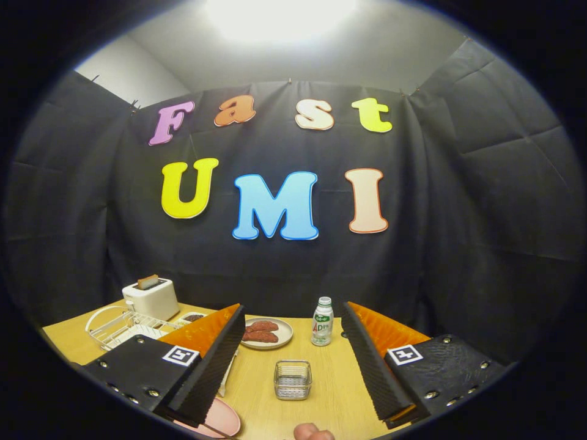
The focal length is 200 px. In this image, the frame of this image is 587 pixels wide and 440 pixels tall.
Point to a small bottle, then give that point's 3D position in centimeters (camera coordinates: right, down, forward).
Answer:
(321, 320), at (7.9, 32.4, 49.5)

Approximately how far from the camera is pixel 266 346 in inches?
18.84

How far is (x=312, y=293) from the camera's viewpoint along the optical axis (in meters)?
0.749

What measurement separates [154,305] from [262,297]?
0.436 metres

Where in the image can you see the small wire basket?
(292, 379)

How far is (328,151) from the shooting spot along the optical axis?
798 mm

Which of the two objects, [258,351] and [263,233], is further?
[263,233]

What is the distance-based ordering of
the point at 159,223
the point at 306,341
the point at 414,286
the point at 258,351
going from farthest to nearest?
1. the point at 159,223
2. the point at 414,286
3. the point at 306,341
4. the point at 258,351

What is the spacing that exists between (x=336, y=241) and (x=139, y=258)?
96.2 cm

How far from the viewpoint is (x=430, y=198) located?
73.1 centimetres

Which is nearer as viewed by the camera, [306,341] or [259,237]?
[306,341]

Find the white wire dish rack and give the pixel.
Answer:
[117,327]

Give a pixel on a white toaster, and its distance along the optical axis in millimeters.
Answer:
(150, 297), 495 millimeters

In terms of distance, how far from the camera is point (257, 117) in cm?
82.7

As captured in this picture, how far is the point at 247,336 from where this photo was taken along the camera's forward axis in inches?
20.61

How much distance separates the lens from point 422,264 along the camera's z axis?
736 mm

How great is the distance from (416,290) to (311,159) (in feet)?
2.659

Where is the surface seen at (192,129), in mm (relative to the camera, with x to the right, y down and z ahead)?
(-520, -541, 836)

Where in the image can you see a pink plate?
[221,418]

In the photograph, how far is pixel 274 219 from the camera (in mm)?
780

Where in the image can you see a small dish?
(192, 318)

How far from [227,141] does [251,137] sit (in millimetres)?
114

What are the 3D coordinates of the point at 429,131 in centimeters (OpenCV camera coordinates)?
(62.9, -48.7, 68.5)
